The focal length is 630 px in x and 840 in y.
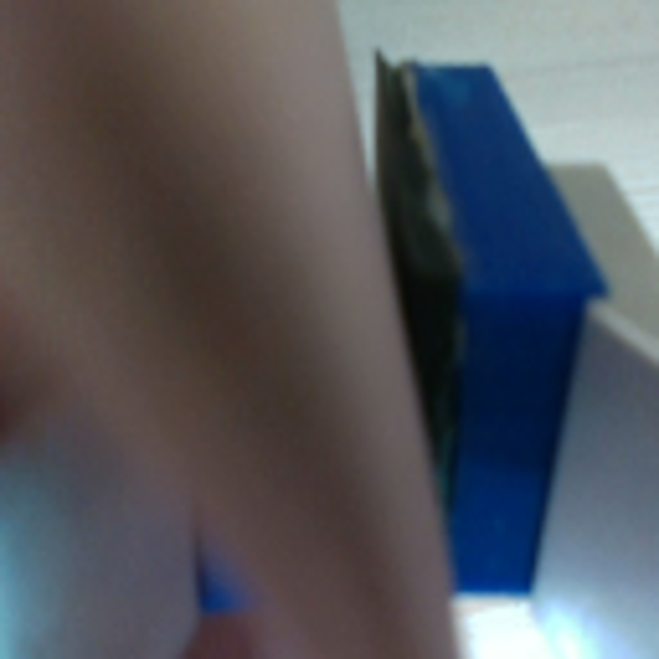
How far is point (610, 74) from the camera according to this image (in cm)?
13.2

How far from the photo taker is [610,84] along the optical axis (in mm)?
134

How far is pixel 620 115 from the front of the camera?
0.14 meters

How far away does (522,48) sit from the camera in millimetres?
125

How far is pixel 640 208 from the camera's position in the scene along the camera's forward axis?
15.3 cm

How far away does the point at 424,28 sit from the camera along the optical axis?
0.389 feet

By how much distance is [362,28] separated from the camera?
11.6 centimetres

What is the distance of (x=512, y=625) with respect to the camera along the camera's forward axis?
9.28 inches

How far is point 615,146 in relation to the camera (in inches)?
5.58
